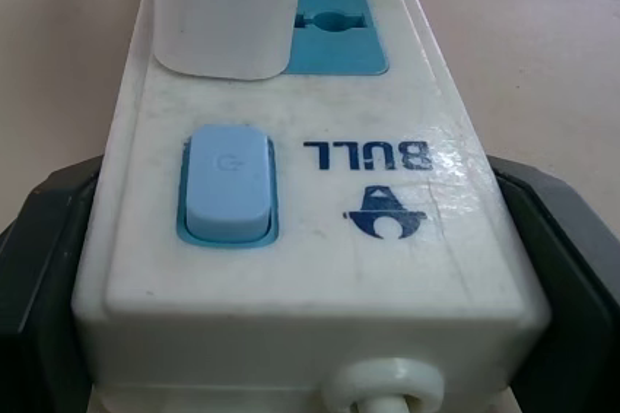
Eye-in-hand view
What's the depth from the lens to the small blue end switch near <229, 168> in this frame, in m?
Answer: 0.078
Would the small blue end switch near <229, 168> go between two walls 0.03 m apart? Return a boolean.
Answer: True
